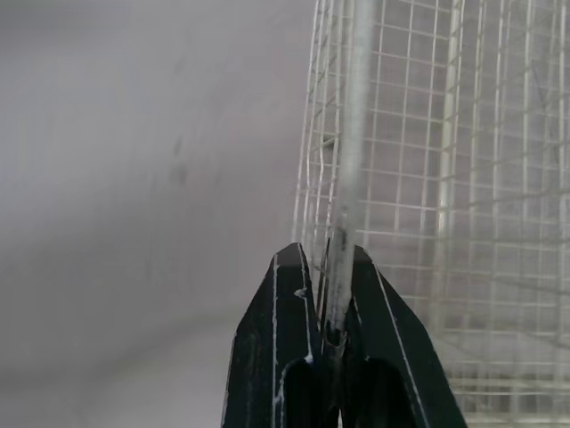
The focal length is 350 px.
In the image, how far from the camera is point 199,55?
0.504 feet

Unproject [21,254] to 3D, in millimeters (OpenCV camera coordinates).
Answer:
(-108, 15, 141)

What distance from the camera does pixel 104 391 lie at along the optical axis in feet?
0.473

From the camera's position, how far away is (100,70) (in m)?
0.147

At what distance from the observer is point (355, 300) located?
66 mm

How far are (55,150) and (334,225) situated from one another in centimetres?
13.3

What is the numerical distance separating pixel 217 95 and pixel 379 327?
0.127 m

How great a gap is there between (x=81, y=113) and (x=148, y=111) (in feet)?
0.089

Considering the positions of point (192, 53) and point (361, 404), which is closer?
point (361, 404)

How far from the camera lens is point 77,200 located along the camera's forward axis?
0.145 metres

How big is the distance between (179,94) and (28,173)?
0.231 feet

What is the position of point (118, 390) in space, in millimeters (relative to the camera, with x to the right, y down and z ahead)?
(-70, 73, 145)

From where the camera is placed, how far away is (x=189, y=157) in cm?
15.2

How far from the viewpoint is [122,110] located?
0.148m

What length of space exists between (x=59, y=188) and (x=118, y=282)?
0.046 metres

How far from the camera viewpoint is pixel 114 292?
0.480 feet

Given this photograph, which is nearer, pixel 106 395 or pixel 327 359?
pixel 327 359

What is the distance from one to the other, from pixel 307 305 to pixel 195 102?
11.9 centimetres

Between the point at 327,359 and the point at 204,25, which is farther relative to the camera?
the point at 204,25

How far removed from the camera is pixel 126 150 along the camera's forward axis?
0.148 m

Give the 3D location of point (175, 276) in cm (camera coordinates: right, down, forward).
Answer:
(-4.7, 2.6, 15.0)
